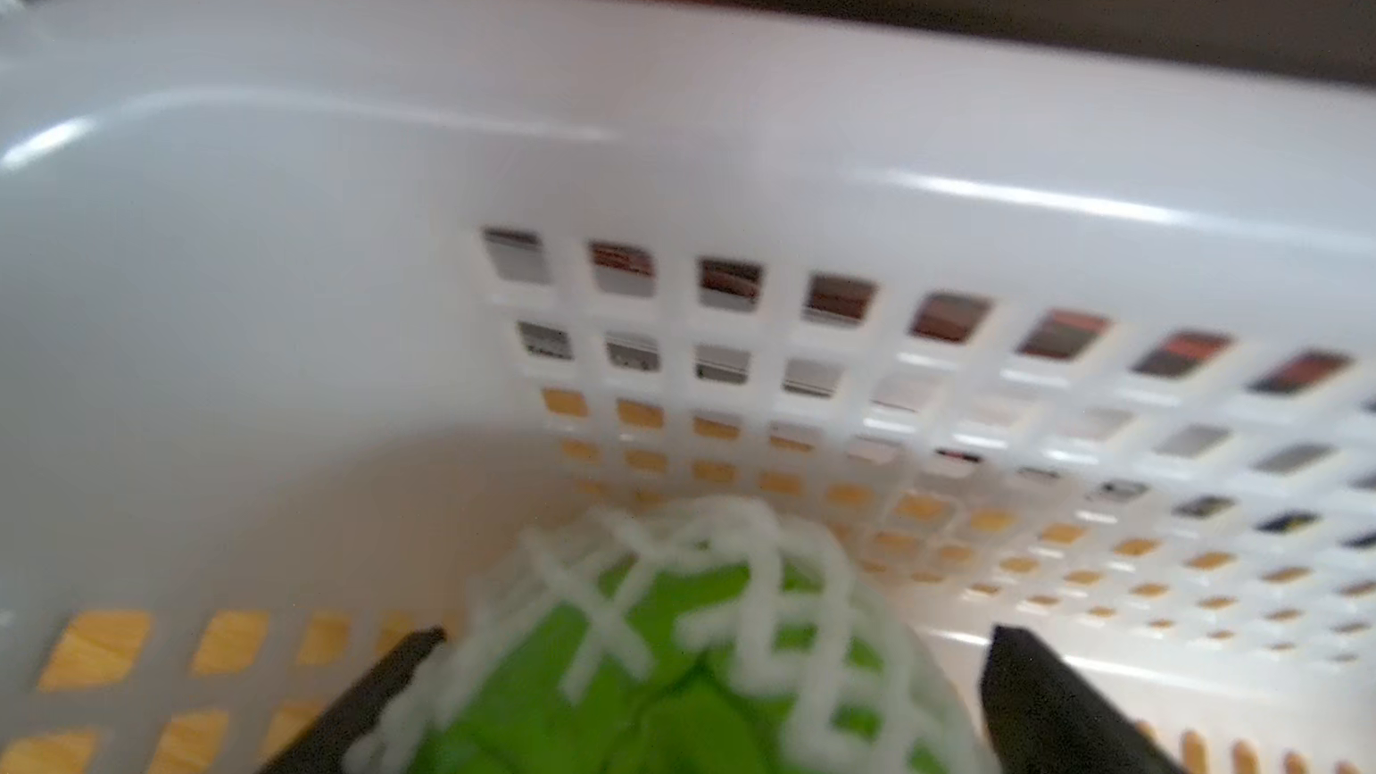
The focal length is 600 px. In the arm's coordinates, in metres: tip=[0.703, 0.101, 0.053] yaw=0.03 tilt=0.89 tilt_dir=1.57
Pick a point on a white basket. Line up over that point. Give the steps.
White basket: pixel (218, 223)
Going straight down, the gripper lands at: (707, 661)
Gap right in the image ≈ -0.048 m
Gap up in the image ≈ 0.039 m
Image right, in the arm's axes = (cos(yaw), sin(yaw)) = (cos(0.03), sin(0.03)) = (1.000, 0.030)
Image up, in the arm's axes = (-sin(yaw), cos(yaw)) = (-0.030, 1.000)
Move = gap right * image right + gap up * image up = -0.048 * (1.000, 0.030) + 0.039 * (-0.030, 1.000) = (-0.049, 0.038) m
Goal = tip + move = (0.703, 0.101) + (-0.049, 0.038) = (0.654, 0.139) m
Length of the move = sqrt((-0.049)^2 + 0.038^2) = 0.062 m
Lined up already (within 0.02 m)? 0.062 >= 0.02, so no
